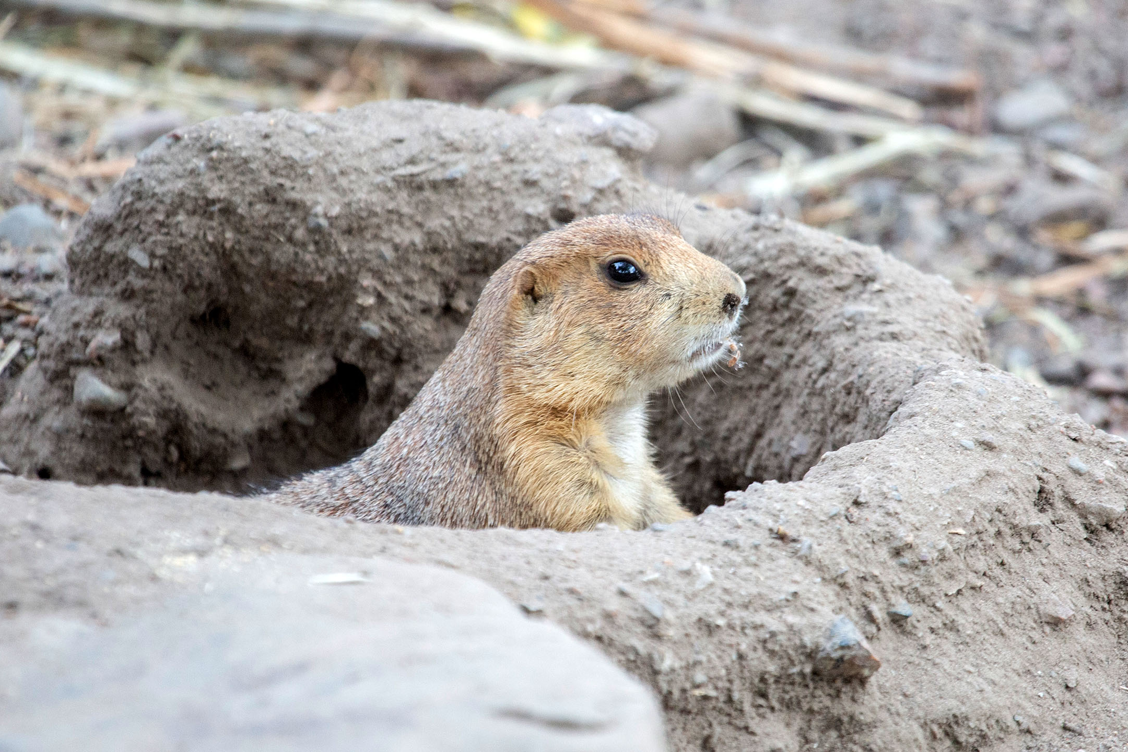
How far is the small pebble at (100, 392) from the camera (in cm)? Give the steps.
Endpoints: (76, 375), (125, 406)
True size ≈ 25.3 cm
Size in the image = √((125 − 76)² + (406 − 375)²) = 58 px
Focal length ≈ 1160 px
Depth = focal length × true size / size in the image = 1160 × 25.3 / 58 = 506.0 cm
